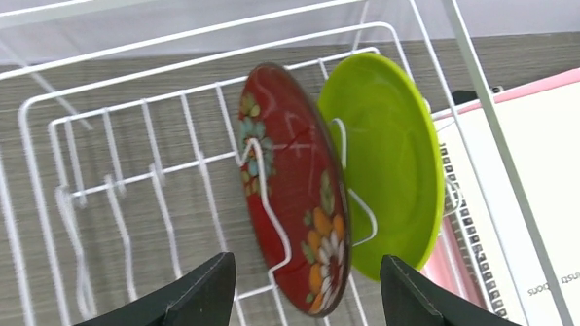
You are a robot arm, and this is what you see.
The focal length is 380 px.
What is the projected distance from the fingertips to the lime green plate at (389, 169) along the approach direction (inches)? 3.5
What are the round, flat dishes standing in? a white wire rack
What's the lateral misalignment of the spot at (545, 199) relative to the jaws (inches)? 7.9 to the right
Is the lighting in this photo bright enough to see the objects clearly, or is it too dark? bright enough
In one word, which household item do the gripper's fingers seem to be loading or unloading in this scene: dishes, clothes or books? dishes
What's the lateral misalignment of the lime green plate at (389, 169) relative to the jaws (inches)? 1.9 to the right
